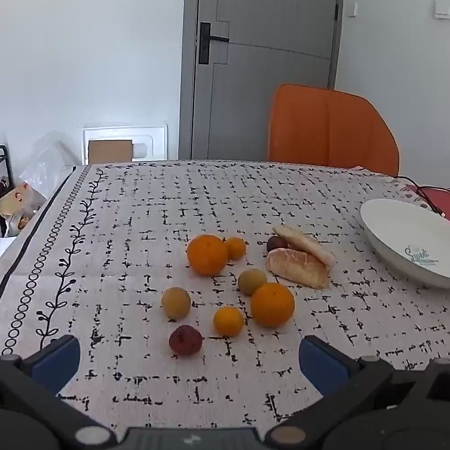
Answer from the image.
Query: Would shoving the white bowl located at column 424, row 245 rightward bring it closer to the middle of the picture?
Result: no
Query: To get rid of the part of the white bowl located at column 424, row 245 with a single half-width crop, which side should I cut away, right or left?
Result: right
